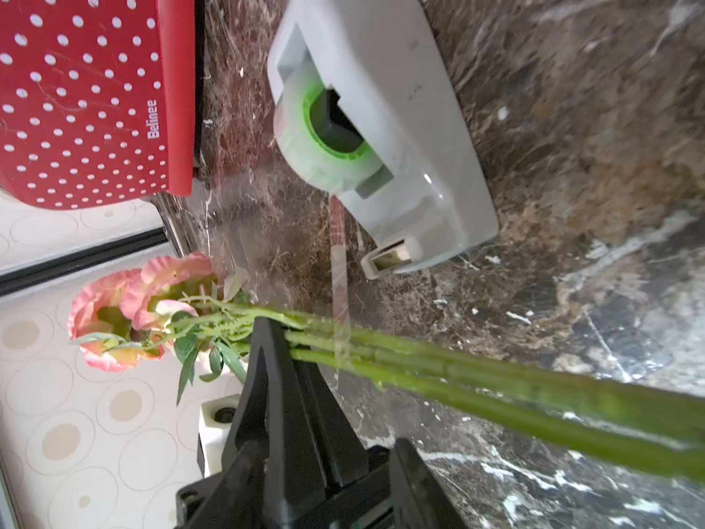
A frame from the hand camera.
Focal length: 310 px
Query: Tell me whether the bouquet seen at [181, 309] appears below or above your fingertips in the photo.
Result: above
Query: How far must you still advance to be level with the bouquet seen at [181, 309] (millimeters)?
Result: ~115 millimeters
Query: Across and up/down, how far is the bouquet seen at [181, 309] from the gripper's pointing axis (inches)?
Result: 3.9 inches to the left, 0.9 inches down
